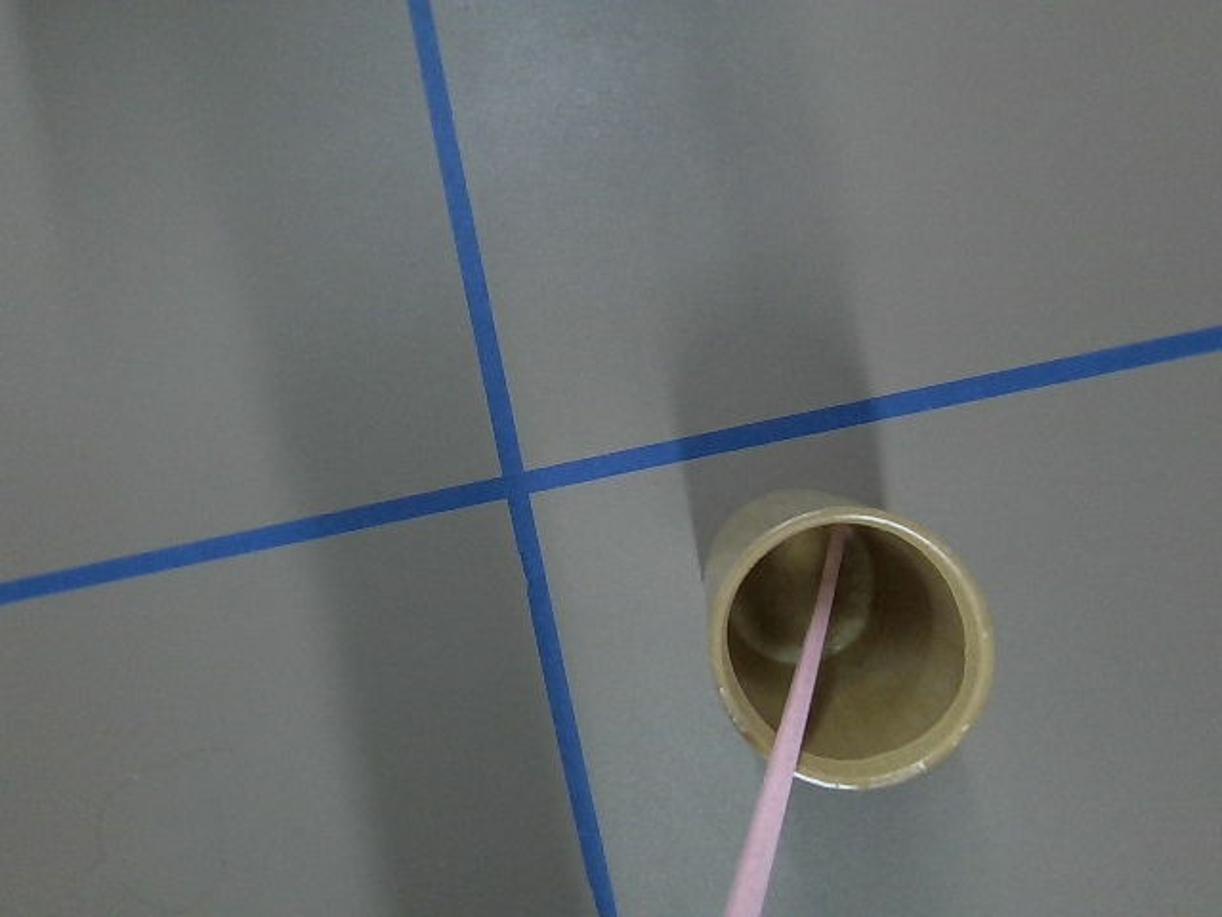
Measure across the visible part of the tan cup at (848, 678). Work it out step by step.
Actual span ≈ 8.3 cm
Edges: (848, 501), (848, 788)
Apparent span = 788 - 501 = 287 px
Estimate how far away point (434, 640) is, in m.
0.396
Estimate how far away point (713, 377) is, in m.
0.383
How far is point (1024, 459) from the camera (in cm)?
37.4
